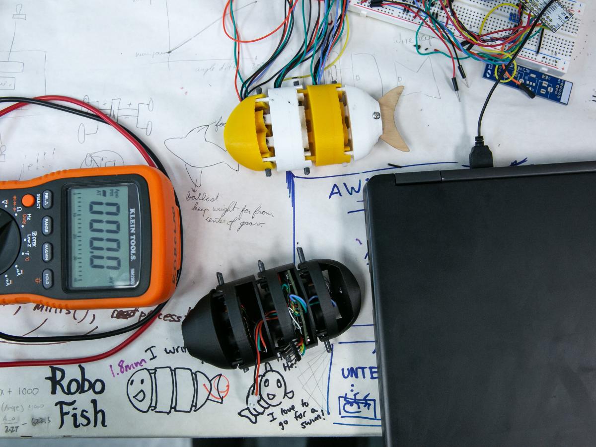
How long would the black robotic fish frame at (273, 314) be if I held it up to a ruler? I'd say 4.8 in.
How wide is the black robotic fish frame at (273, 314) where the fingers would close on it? Best guess: 2.8 in.
